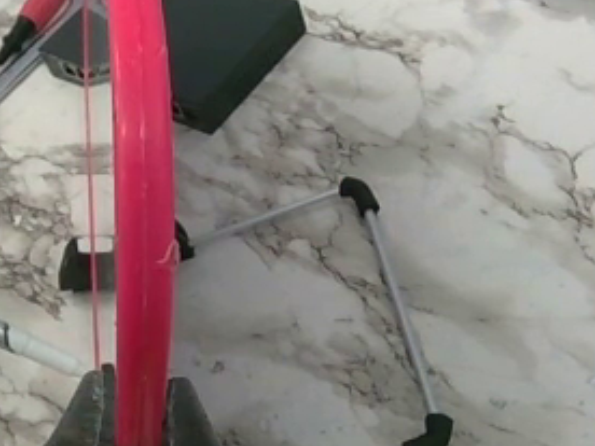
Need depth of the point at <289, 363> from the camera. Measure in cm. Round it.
40 cm
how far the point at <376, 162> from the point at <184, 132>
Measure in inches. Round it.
5 in
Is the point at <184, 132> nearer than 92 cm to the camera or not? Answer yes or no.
yes
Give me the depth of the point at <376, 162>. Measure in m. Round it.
0.47 m
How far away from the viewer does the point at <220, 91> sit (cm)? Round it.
51 cm
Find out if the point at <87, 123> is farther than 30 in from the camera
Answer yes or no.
no
